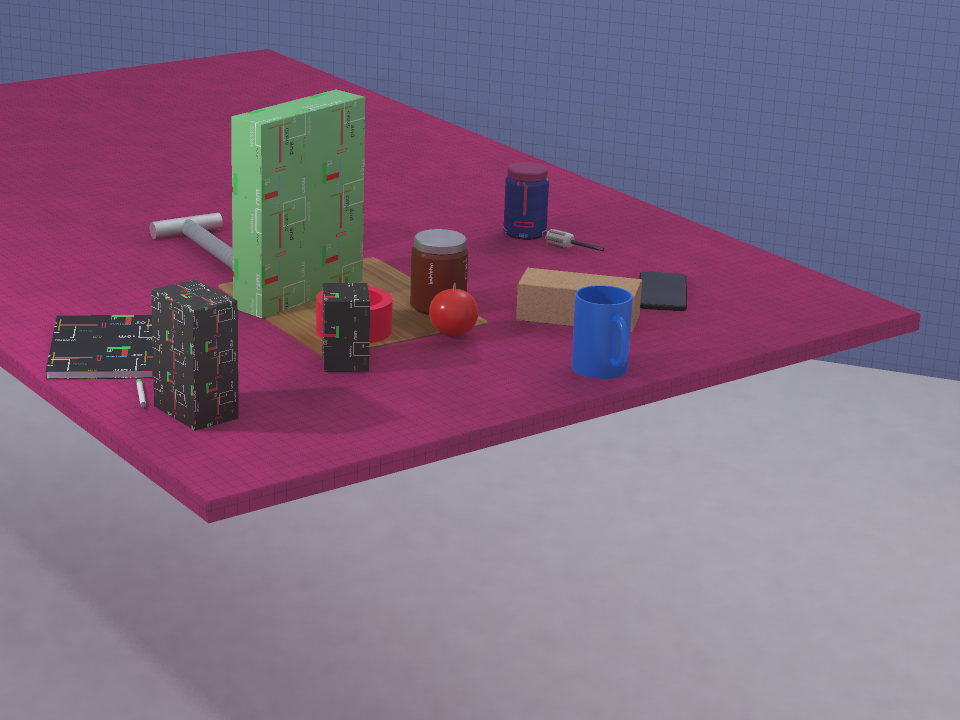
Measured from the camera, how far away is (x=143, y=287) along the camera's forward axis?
304.9cm

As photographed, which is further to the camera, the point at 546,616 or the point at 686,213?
the point at 686,213

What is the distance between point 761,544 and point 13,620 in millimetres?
1491

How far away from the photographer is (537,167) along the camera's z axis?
3295mm

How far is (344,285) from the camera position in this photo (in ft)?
9.161

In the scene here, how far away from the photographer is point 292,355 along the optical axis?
9.274ft

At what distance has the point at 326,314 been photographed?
2.740 meters

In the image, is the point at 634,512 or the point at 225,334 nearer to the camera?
the point at 225,334

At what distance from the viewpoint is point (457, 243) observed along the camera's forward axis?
9.668ft

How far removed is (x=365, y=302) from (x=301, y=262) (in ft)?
0.872

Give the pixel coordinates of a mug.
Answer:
[601, 331]

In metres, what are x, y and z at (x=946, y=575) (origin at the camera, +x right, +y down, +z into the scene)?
(0.926, 0.428, 4.214)

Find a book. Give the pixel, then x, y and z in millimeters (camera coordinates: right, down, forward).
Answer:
[101,347], at (-499, -16, 2798)

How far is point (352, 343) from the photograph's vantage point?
2.759 meters

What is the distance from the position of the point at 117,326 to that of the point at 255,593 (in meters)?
1.274

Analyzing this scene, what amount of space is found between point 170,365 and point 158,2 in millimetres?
3068

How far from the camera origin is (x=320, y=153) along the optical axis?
2.948 metres

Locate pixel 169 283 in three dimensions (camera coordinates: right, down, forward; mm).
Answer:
(-449, -111, 3068)
